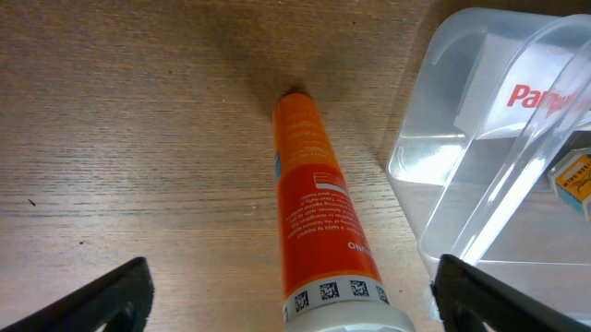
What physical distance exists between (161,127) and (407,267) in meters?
0.239

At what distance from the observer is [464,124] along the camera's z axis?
0.179m

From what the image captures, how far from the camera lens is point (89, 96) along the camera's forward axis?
0.167m

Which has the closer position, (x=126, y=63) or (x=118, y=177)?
(x=126, y=63)

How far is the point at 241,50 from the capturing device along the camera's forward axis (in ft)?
0.525

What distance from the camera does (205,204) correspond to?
21.6 cm

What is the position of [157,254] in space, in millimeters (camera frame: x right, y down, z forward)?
(-112, 71, 241)

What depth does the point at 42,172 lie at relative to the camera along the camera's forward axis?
0.192 metres

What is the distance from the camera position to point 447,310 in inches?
3.47

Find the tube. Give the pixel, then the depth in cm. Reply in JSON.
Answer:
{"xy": [318, 221], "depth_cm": 8.8}

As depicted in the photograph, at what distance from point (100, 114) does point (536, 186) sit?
310mm

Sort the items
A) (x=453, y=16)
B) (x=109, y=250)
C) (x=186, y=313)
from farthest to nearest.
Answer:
(x=186, y=313), (x=109, y=250), (x=453, y=16)

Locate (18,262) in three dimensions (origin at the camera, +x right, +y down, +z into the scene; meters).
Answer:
(-0.218, 0.075, 0.234)

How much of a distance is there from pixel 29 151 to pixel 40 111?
32 mm

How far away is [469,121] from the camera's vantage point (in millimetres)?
172

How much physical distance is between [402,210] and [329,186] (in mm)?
153

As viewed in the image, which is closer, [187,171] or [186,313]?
[187,171]

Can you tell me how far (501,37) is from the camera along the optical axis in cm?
14.6
